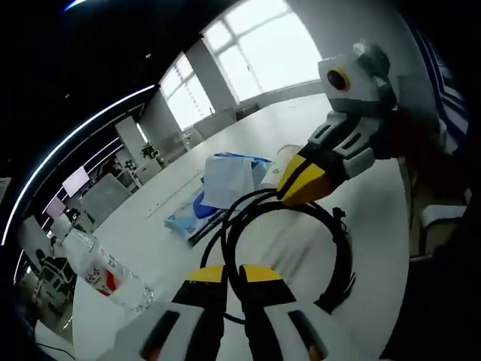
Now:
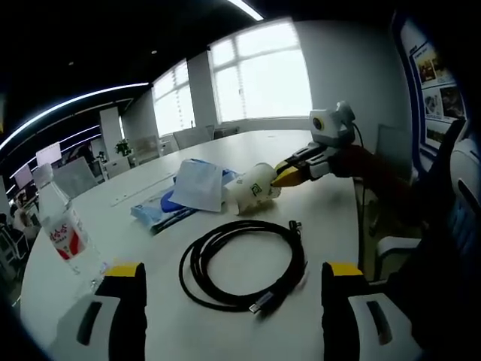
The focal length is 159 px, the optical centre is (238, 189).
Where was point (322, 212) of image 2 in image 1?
[366, 194]
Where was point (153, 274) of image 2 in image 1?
hidden
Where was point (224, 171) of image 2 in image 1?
[253, 163]
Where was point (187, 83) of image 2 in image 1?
[193, 74]
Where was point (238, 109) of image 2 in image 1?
[252, 85]
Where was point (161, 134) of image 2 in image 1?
[183, 128]
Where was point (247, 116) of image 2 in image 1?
[264, 90]
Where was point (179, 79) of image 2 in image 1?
[183, 72]
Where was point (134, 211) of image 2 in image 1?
[168, 224]
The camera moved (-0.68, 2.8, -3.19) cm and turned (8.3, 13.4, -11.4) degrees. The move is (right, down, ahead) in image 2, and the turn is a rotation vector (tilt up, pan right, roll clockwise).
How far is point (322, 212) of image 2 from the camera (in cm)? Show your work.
Same point in image 1: (366, 194)
Lens distortion: too large to triangulate
Estimated depth ≈ 23.6 cm
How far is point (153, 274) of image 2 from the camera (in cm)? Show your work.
Same point in image 1: hidden, so can't triangulate
Estimated depth ≈ 16.2 cm
